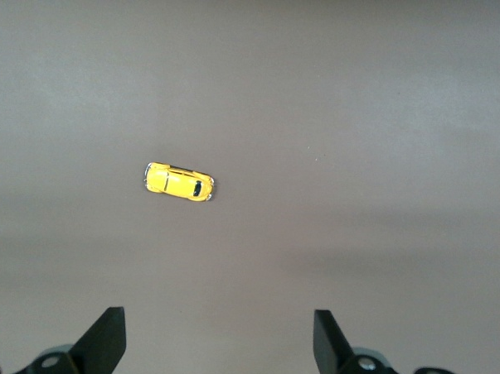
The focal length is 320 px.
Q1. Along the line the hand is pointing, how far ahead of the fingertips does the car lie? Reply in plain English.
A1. Depth-wise, along the approach, the car lies in front of the fingers by 35.2 cm.

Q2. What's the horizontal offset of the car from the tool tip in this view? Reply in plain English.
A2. The left/right displacement of the car relative to the tool tip is 8.5 cm to the left.

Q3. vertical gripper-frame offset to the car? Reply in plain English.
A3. The vertical component of the car's offset from the gripper axis, in the wrist image, is 4.8 cm up.

